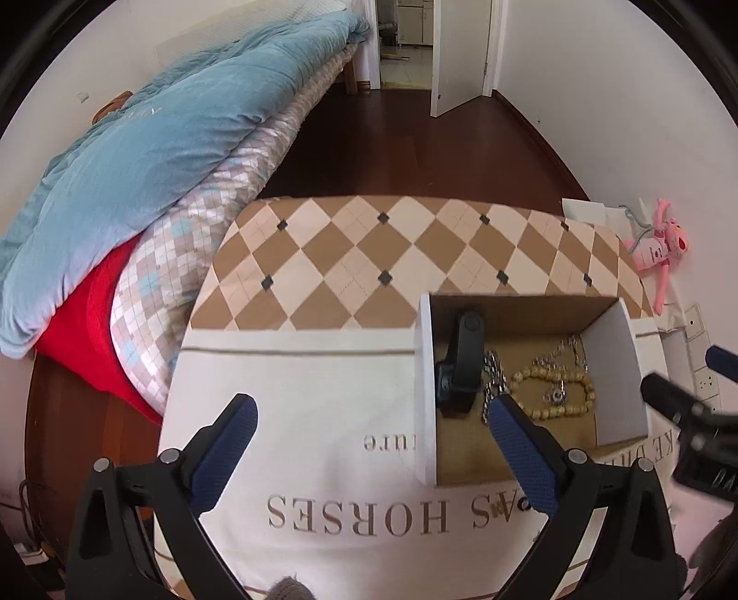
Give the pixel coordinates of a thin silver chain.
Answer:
(569, 353)

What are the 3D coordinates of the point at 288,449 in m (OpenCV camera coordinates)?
(-0.067, 0.110, 0.203)

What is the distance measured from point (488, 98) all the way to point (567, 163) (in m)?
1.102

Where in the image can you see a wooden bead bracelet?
(553, 396)

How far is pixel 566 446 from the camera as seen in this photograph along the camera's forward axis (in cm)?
18.5

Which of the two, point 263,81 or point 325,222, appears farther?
point 263,81

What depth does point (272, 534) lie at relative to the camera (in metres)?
0.167

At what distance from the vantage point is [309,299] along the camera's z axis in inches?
10.54

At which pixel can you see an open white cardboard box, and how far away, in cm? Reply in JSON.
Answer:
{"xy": [425, 387], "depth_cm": 15.3}

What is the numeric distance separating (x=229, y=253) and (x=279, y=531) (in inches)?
11.73

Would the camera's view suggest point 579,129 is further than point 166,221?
Yes

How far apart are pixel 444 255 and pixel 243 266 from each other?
0.220 m

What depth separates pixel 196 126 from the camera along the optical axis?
284 mm

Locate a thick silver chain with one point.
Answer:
(496, 380)

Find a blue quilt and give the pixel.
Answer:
(152, 124)

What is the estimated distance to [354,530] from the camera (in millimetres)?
170

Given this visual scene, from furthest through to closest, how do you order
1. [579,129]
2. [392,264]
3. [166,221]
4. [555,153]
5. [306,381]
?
[555,153], [579,129], [166,221], [392,264], [306,381]

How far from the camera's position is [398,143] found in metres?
1.193

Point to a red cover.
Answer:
(92,323)

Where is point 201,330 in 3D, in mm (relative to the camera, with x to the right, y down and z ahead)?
(-177, 18, 257)

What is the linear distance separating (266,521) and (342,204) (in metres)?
0.343

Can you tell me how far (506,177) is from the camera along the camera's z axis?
1.056 metres

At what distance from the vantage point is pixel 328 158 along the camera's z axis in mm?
1152
